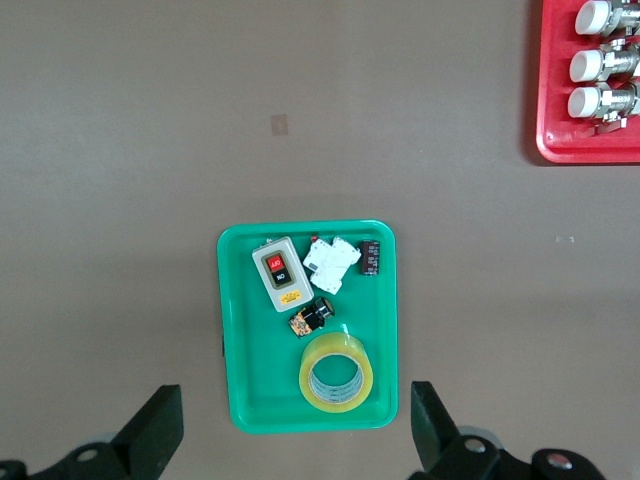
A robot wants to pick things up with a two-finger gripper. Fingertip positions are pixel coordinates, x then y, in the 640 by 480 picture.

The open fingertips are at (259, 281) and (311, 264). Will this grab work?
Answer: Yes

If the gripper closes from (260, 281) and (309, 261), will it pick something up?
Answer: Yes

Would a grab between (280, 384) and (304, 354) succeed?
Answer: No

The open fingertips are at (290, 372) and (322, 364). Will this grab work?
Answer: Yes

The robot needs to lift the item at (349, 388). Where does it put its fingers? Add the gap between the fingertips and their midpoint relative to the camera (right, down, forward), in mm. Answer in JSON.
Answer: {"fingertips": [[294, 373], [319, 371]], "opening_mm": 40, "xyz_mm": [-26, 200, 604]}

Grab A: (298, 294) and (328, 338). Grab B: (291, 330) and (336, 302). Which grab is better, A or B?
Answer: B

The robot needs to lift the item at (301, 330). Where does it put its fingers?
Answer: [[291, 333], [339, 304]]

